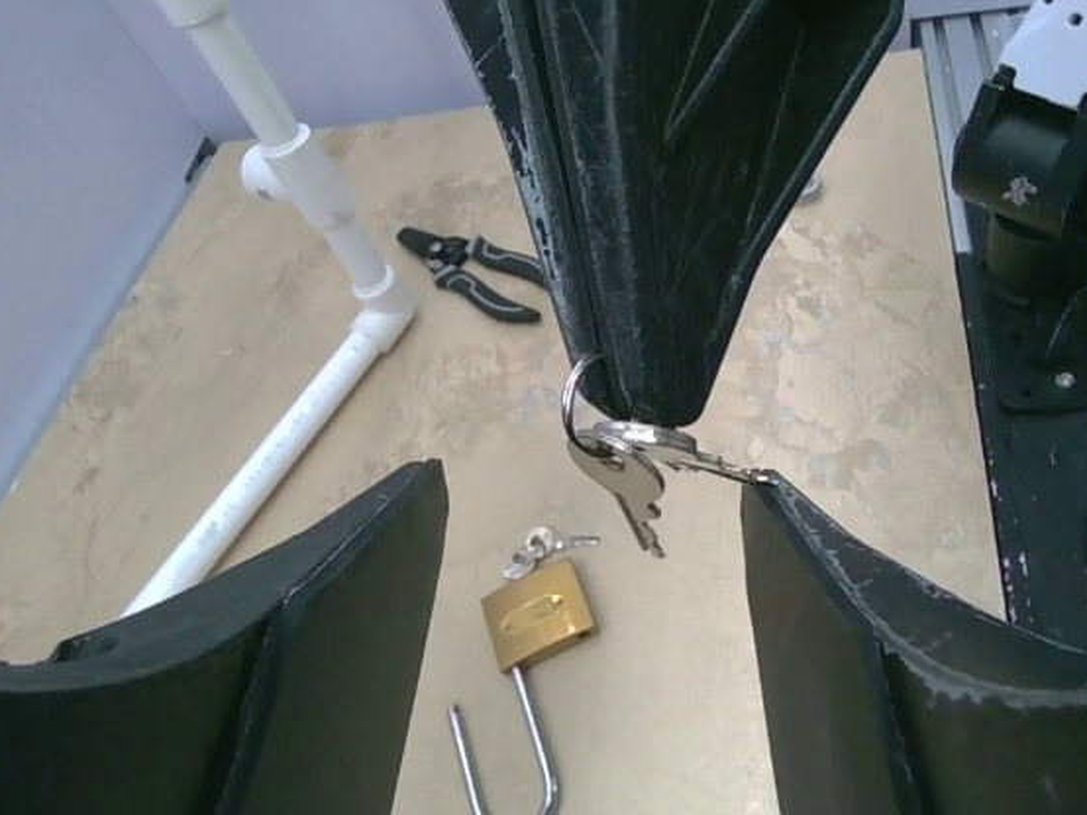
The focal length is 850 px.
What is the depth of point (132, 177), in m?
0.807
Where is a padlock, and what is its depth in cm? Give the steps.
Location: (538, 613)
Edge pixels: (492, 637), (583, 595)
Size in the image = √((583 - 492)² + (637 - 595)²) = 100 px
Physical size ≈ 5.5 cm
Distance = focal length · physical size / size in the image = 850 · 5.5 / 100 = 46.8 cm
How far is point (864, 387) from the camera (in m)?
0.520
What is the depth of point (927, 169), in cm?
61.9
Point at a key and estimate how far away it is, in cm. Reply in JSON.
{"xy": [607, 460], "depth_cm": 11.5}
